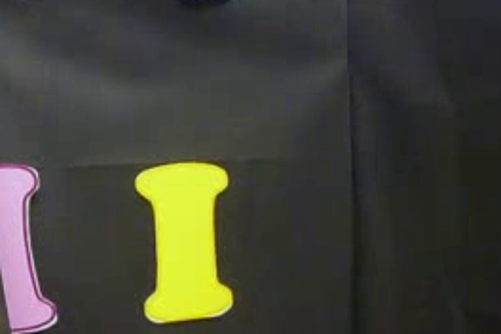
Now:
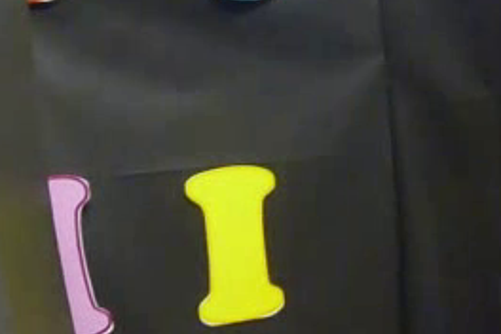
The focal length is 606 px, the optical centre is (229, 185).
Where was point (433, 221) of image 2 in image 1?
[387, 227]
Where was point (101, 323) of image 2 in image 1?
[44, 315]
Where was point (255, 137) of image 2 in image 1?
[211, 134]
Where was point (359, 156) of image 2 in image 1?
[317, 158]
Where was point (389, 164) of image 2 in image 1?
[348, 167]
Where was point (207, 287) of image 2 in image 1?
[154, 283]
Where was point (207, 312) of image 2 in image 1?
[153, 308]
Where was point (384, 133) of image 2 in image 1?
[343, 136]
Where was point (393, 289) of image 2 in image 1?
[346, 294]
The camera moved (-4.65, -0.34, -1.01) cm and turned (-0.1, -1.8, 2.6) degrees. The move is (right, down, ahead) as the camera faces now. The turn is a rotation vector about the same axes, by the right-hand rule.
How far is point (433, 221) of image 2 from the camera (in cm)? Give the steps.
Same point in image 1: (387, 227)
Lens distortion: too large to triangulate
Depth by eye ≈ 97.7 cm
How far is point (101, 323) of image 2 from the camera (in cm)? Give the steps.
Same point in image 1: (44, 315)
Lens distortion: too large to triangulate
Depth by eye ≈ 92.6 cm
